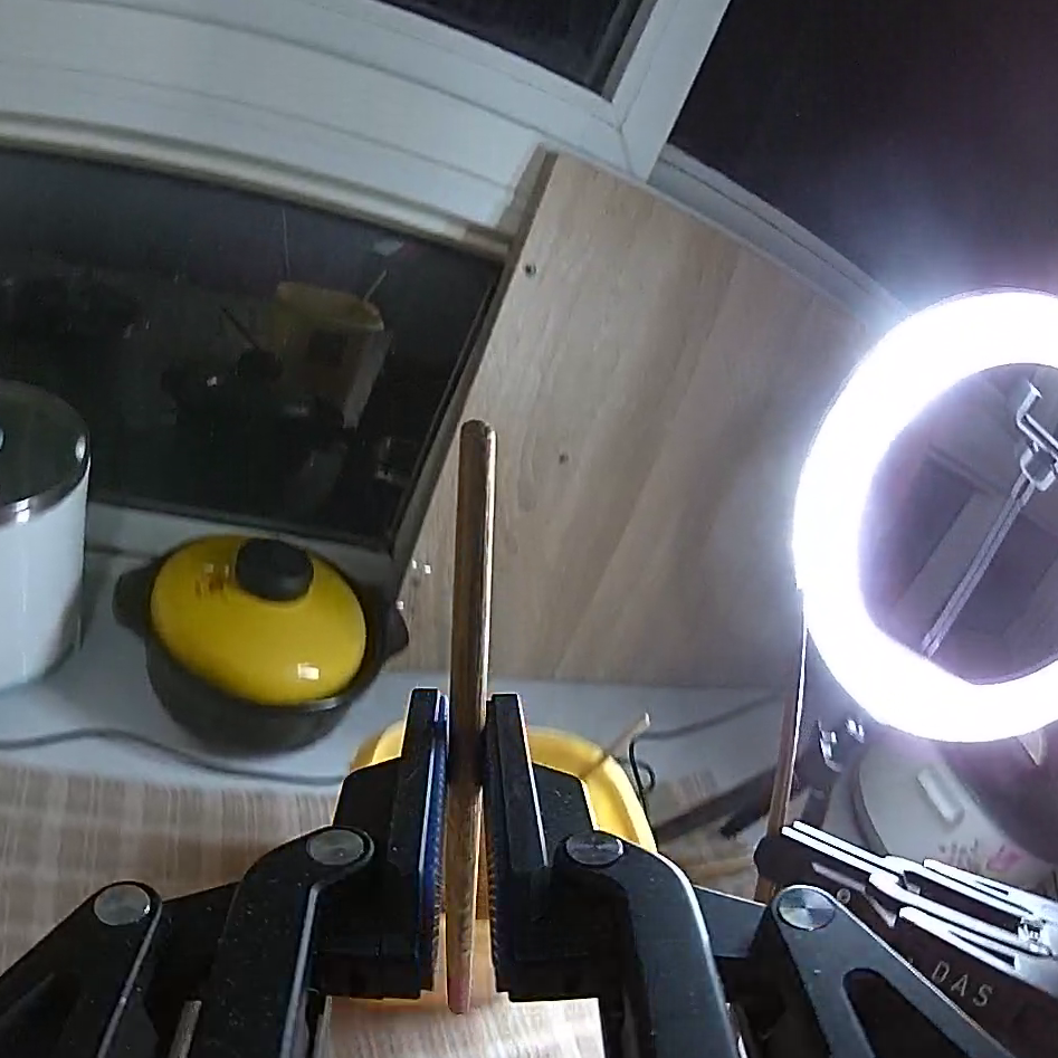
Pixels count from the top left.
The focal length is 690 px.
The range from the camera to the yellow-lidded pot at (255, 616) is 0.401 m.
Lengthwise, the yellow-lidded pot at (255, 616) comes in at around 0.143 m.
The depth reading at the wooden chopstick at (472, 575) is 0.119 m.
